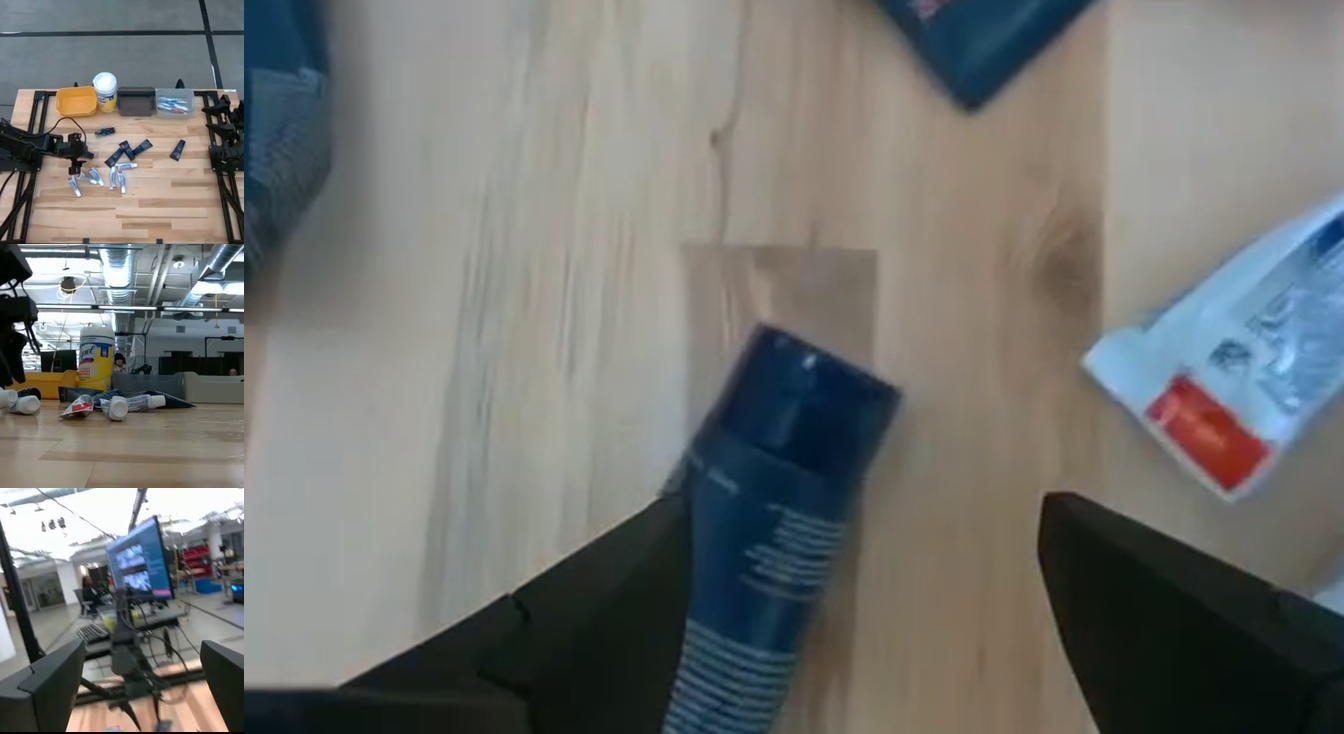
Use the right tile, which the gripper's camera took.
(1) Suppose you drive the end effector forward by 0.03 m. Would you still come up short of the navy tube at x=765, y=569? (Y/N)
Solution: N.
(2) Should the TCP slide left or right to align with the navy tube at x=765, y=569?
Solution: The answer is left.
